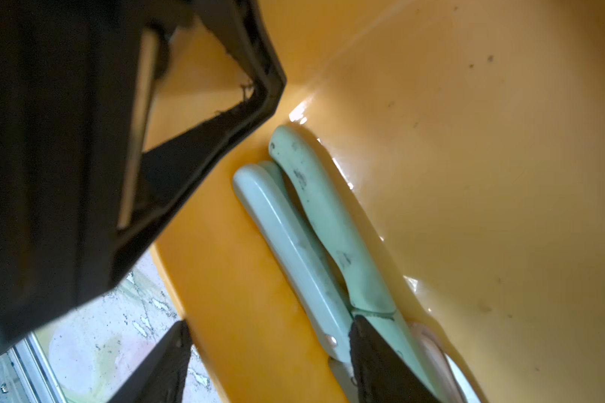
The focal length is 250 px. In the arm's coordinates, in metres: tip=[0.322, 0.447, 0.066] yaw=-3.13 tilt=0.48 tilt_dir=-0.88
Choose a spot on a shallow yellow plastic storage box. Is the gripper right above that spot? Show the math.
Shallow yellow plastic storage box: pixel (459, 89)
Where the gripper would land: (286, 298)
Error right in the picture ≈ 0.068 m
Error up in the picture ≈ 0.088 m
Picture right, in the arm's axes = (cos(yaw), sin(yaw)) = (cos(-3.13), sin(-3.13)) = (-1.000, -0.012)
Picture up, in the arm's axes = (-sin(yaw), cos(yaw)) = (0.012, -1.000)
Move = error right × picture right + error up × picture up = 0.068 × (-1.000, -0.012) + 0.088 × (0.012, -1.000) = (-0.067, -0.089) m
Target = tip + move = (0.322, 0.447) + (-0.067, -0.089) = (0.255, 0.358) m
Length of the move = √((-0.067)² + (-0.089)²) = 0.111 m
Lined up (within 0.02 m)? 0.111 ≥ 0.02, so no
